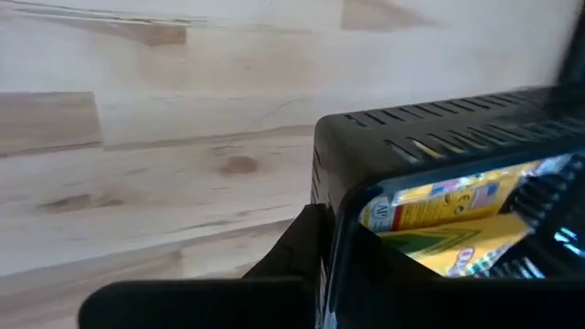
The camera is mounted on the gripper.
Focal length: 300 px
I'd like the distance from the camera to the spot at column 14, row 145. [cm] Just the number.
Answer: 19.1
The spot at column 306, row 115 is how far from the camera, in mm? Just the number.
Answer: 277
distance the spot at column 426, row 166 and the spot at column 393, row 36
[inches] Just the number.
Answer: 10.0
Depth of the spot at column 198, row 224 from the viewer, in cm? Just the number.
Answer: 26.7
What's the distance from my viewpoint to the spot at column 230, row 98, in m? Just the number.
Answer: 0.241
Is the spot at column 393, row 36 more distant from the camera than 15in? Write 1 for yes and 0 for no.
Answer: 0
